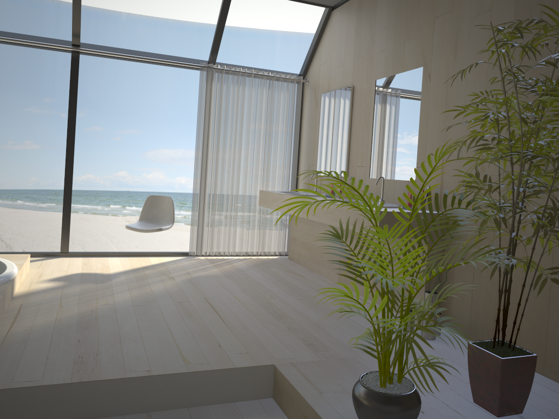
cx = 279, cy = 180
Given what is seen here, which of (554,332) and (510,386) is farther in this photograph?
(554,332)

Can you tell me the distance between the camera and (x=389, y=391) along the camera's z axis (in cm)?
176

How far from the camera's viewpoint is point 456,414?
2061mm

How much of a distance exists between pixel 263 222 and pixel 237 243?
1.26 ft

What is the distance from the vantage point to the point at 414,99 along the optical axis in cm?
372

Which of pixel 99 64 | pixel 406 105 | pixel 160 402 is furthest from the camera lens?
pixel 99 64

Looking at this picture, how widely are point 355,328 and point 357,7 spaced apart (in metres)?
3.00

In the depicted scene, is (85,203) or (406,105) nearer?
(406,105)

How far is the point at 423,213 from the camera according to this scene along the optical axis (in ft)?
6.22

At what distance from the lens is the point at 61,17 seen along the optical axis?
13977mm

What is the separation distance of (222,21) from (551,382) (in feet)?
13.6

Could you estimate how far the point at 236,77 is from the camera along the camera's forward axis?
5344 mm

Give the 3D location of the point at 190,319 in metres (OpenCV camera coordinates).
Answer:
(-0.57, 0.90, 3.10)

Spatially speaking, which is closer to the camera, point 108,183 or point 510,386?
point 510,386

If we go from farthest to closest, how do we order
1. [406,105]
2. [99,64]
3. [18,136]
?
1. [99,64]
2. [18,136]
3. [406,105]

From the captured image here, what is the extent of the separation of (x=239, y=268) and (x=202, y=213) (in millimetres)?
794

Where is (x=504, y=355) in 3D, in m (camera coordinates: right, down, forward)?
(0.96, 0.75, 2.07)

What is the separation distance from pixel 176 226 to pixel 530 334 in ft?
44.2

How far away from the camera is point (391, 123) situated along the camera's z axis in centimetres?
398

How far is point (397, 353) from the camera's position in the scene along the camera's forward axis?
1.56 metres

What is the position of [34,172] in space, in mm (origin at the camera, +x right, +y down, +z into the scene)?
(-7017, -240, 13819)

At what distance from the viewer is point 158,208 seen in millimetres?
4873

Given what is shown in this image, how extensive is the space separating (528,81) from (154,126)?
13.9 m
